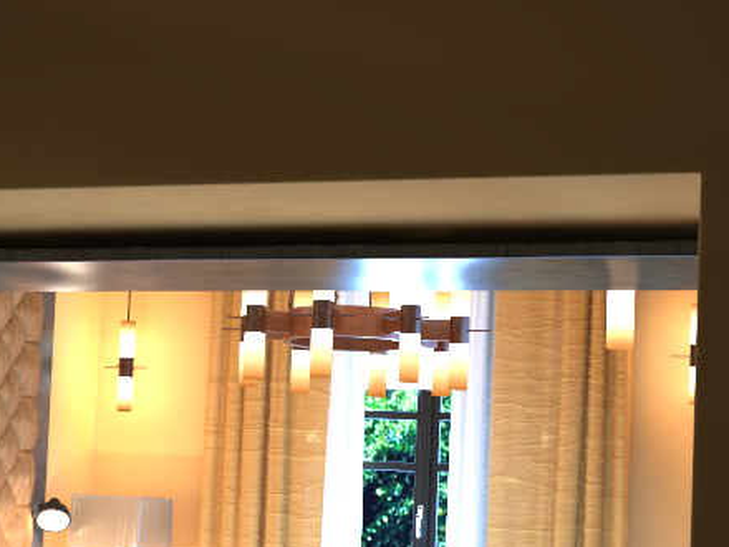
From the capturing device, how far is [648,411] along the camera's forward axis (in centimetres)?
799

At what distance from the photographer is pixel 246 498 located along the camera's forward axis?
8242 mm

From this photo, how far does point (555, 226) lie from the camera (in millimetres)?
3989

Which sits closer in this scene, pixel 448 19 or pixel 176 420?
pixel 448 19

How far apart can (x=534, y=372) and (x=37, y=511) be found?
2831 mm

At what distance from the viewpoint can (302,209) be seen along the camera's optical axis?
389 centimetres

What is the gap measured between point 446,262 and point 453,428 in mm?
4168

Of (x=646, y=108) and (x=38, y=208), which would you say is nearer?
(x=646, y=108)

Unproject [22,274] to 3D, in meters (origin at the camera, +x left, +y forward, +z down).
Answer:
(1.07, 4.58, 0.00)

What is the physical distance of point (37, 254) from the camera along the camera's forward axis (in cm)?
433

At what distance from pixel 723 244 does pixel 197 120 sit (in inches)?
51.0

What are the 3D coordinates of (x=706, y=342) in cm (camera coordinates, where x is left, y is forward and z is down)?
(-75, 327, 15)

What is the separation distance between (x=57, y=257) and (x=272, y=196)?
0.89 meters

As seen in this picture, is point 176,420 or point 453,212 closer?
point 453,212

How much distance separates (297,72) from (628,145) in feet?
2.68

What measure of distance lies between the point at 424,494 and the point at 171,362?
171cm

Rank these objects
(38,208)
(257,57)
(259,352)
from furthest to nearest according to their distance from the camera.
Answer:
1. (259,352)
2. (38,208)
3. (257,57)

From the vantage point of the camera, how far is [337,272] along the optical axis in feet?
14.2

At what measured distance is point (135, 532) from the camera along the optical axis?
7.88m

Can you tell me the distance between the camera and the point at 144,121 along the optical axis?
370 cm

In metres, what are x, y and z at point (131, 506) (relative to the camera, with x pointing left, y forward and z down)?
(1.27, 7.92, 1.27)

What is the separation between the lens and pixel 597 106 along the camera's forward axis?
3.42 metres

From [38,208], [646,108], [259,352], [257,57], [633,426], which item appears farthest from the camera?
[633,426]
